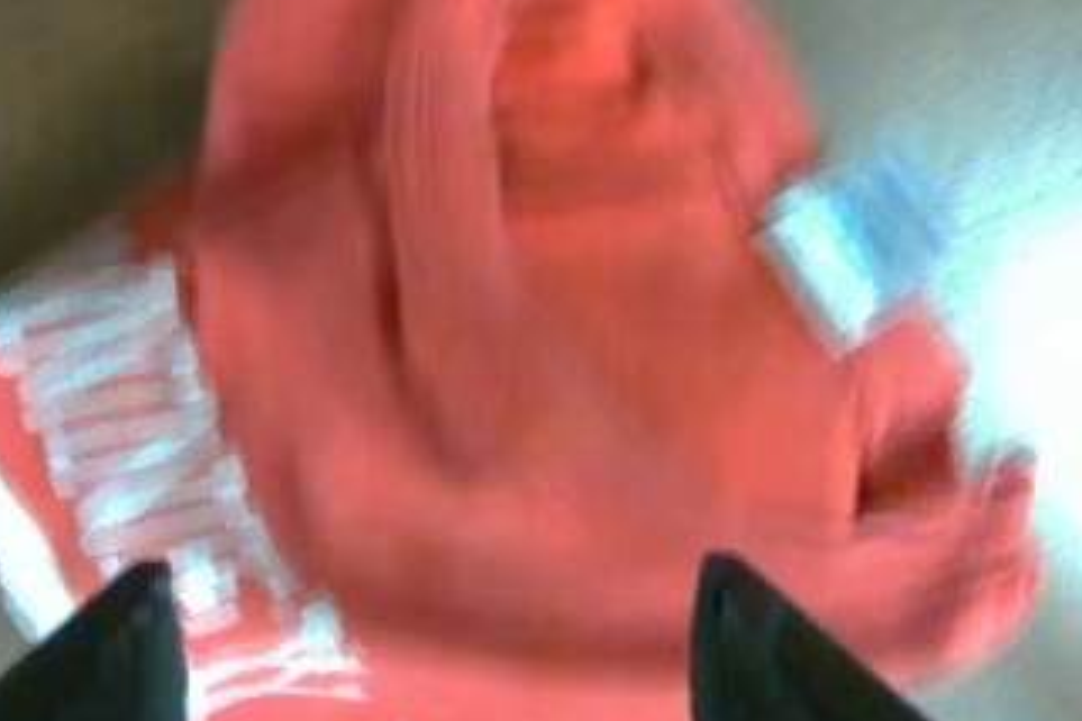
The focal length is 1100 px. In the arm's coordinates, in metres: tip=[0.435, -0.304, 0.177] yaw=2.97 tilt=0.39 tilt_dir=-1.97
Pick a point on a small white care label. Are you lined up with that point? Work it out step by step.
Small white care label: pixel (827, 240)
Spot straight below the gripper: (380, 333)
Offset right in the picture ~ 0.103 m
Offset up in the picture ~ 0.019 m
Picture right, in the arm's axes = (cos(yaw), sin(yaw)) = (cos(2.97), sin(2.97)) = (-0.985, 0.171)
Picture up, in the arm's axes = (-sin(yaw), cos(yaw)) = (-0.171, -0.985)
Move = offset right * picture right + offset up * picture up = 0.103 * (-0.985, 0.171) + 0.019 * (-0.171, -0.985) = (-0.105, -0.001) m
Target = tip + move = (0.435, -0.304) + (-0.105, -0.001) = (0.330, -0.305) m
Length of the move = sqrt((-0.105)**2 + (-0.001)**2) = 0.105 m
Lined up (within 0.02 m)? 0.105 >= 0.02, so no
